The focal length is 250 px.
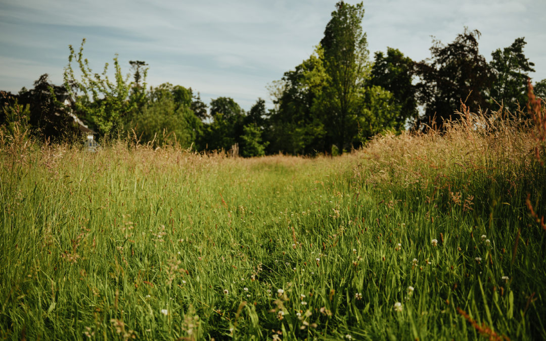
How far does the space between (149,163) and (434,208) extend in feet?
15.6

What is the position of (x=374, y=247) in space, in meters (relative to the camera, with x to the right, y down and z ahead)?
(0.91, 0.69, 2.29)

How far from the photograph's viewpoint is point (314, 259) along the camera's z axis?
223 centimetres

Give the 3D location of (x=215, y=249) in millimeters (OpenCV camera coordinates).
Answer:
(-596, 825, 2645)

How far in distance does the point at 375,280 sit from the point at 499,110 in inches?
128

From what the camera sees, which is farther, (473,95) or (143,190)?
(473,95)

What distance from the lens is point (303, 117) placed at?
2808cm

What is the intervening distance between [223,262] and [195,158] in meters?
5.06

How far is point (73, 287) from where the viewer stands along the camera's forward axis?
6.28ft

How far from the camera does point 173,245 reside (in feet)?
8.89

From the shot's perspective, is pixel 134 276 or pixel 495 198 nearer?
pixel 134 276

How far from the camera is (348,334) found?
4.65ft

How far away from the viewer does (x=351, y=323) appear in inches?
64.1

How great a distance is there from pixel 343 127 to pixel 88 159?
15725mm

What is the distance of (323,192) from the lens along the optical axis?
15.9 ft

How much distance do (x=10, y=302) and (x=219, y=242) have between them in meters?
1.77

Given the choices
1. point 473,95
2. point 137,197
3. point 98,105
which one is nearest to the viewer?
point 137,197

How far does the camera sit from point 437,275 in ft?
5.92

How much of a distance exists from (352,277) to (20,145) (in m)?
3.86

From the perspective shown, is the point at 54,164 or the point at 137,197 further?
the point at 137,197

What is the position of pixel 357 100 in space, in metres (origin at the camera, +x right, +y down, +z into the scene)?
(5.70, -4.72, 17.23)

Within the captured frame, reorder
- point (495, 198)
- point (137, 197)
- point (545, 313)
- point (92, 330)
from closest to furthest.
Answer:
point (545, 313) < point (92, 330) < point (495, 198) < point (137, 197)

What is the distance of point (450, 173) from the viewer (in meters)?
3.70
